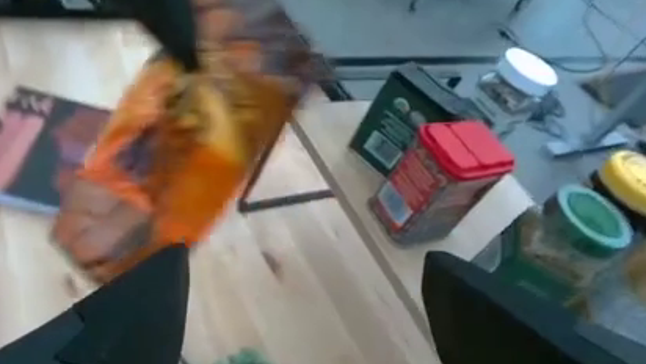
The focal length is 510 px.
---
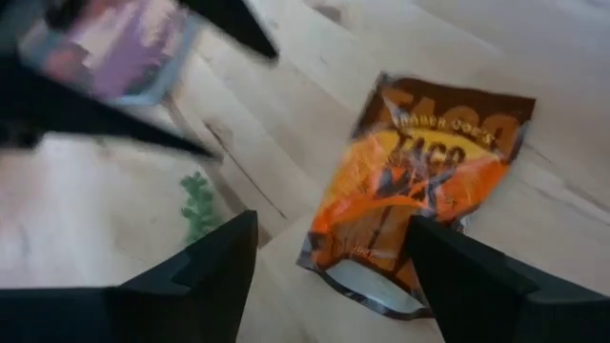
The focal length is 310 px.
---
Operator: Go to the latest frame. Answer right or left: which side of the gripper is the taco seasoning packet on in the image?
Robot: Right
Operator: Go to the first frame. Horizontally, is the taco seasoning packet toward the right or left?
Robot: Left
